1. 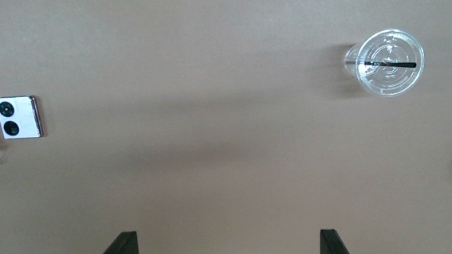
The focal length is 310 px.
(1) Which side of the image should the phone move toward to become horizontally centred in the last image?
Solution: right
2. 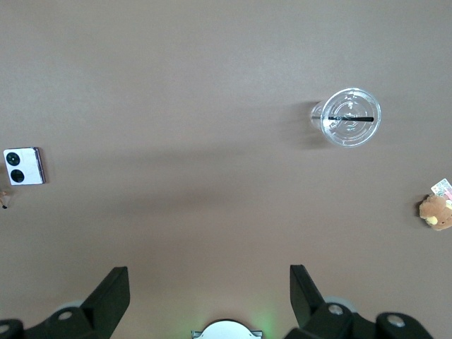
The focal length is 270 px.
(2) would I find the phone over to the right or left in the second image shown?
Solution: left
